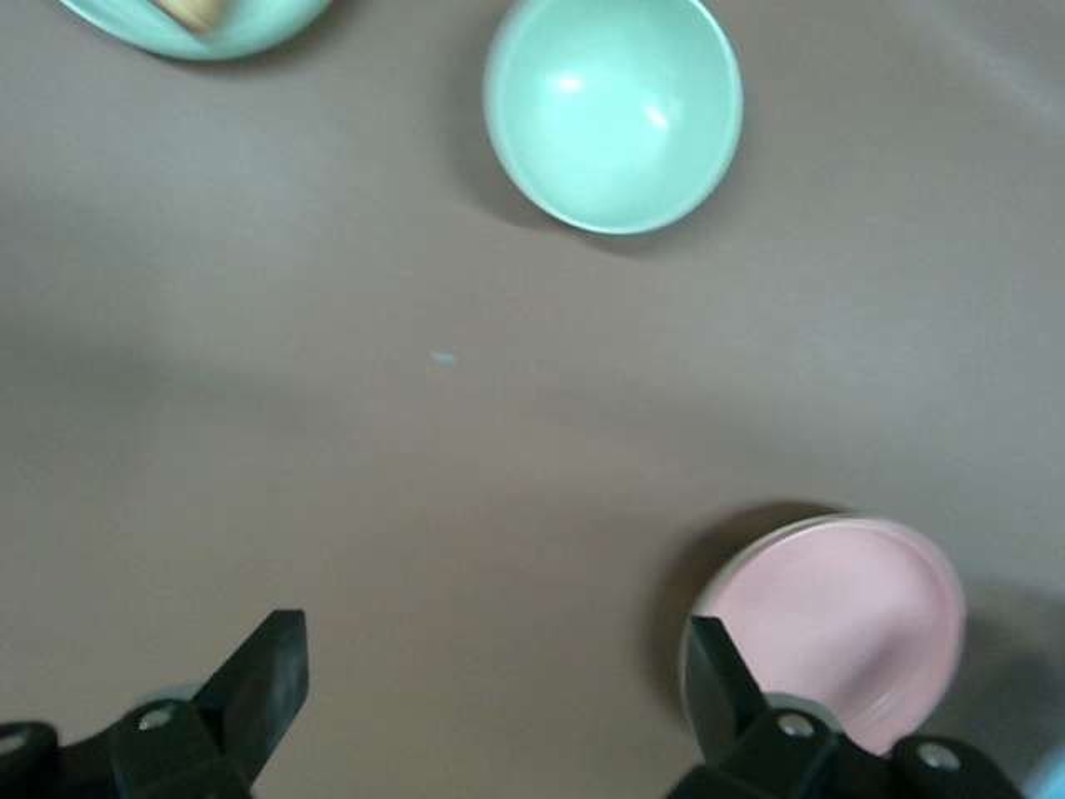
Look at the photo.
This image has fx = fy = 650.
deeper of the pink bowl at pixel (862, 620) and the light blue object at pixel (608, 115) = the pink bowl
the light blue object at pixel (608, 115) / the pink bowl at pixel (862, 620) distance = 0.378 m
